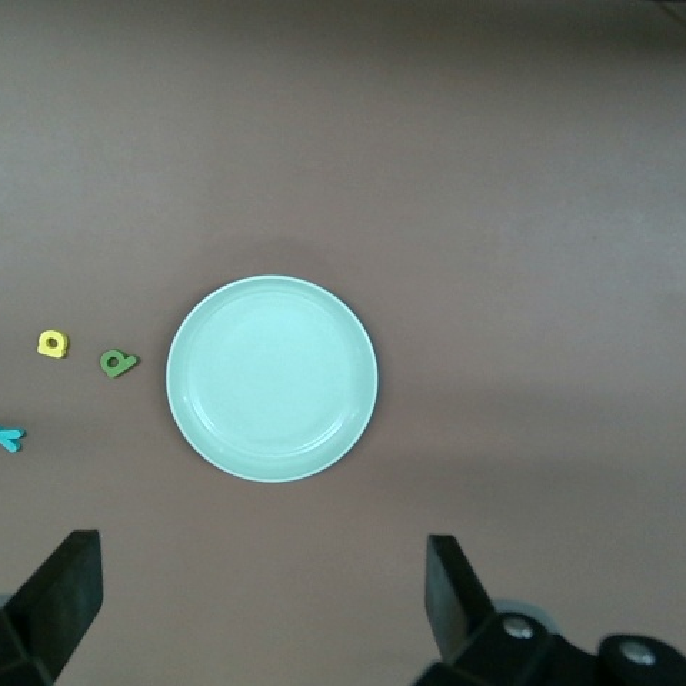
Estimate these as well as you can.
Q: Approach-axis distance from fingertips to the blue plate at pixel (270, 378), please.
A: The blue plate at pixel (270, 378) is 38 centimeters ahead.
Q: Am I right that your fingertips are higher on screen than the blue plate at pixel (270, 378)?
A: No.
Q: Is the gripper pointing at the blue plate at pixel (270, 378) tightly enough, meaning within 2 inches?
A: yes
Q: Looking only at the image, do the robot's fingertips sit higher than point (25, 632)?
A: Yes.
